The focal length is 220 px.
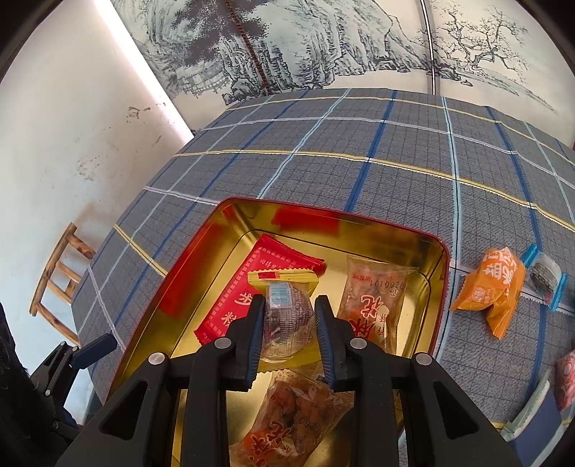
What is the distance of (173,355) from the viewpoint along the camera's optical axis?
16.2 cm

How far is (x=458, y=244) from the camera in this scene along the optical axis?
0.145 meters

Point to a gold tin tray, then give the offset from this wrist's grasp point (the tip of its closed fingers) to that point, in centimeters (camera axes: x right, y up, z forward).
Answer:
(201, 251), offset (-7.3, 3.0, 4.5)

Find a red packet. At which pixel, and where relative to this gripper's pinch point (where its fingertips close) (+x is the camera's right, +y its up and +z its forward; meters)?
(244, 291), offset (-0.035, 0.000, 0.037)

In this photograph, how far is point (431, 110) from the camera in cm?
26.9

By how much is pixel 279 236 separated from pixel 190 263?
0.081 metres

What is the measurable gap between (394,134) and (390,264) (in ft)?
0.688

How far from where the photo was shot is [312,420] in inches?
3.69

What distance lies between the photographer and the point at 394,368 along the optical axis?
66 mm

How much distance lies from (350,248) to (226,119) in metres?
0.508

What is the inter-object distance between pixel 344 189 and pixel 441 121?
22.6cm

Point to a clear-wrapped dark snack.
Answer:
[287, 316]

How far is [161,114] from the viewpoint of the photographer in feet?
2.584

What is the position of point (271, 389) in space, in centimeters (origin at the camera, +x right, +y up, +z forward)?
(-1.0, -8.8, 11.2)

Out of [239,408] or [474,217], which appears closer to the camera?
[239,408]

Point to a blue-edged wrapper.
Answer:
(544,276)

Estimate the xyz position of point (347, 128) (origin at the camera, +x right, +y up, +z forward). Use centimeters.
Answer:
(8.7, 17.1, 28.8)

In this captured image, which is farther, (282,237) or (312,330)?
(282,237)

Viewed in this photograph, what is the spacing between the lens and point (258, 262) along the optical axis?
0.177 meters

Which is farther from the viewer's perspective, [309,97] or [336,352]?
[309,97]

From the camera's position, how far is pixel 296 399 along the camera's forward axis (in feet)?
0.340

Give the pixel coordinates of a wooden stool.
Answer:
[61, 273]

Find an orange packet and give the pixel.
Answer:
(492, 287)
